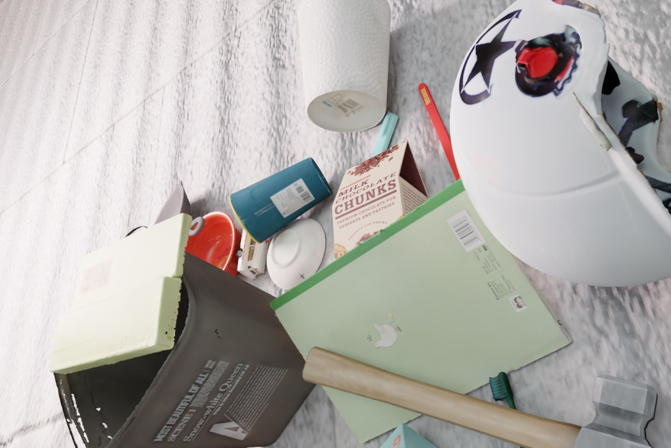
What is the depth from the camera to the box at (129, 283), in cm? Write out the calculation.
Edge pixels: (190, 216), (51, 371)
Physical span across the view ≈ 20.8 cm
Span in the image = √((190 - 51)² + (371 - 216)²) = 208 px
Focal length ≈ 570 px
Depth = focal length × physical span / span in the image = 570 × 20.8 / 208 = 57.0 cm
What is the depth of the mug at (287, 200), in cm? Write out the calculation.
Edge pixels: (239, 223), (323, 174)
Physical span across the view ≈ 13.2 cm
Span in the image = √((323 - 239)² + (223 - 174)²) = 97 px
Depth = focal length × physical span / span in the image = 570 × 13.2 / 97 = 77.6 cm
